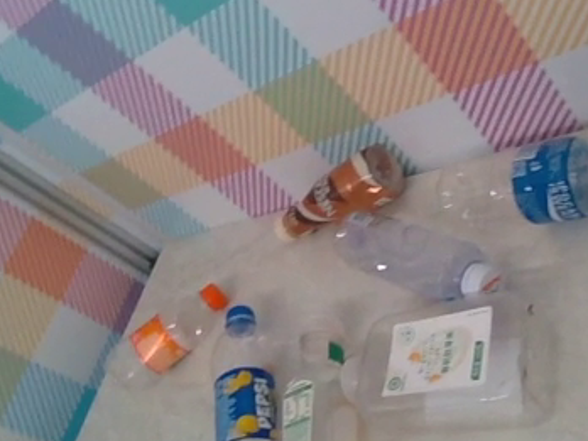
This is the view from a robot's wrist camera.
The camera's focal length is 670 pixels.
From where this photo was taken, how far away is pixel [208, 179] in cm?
82.3
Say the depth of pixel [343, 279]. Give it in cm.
66.9
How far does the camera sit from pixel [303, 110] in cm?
66.4
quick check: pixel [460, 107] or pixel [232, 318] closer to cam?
pixel [460, 107]
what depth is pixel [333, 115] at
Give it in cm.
65.5
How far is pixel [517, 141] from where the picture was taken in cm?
60.6
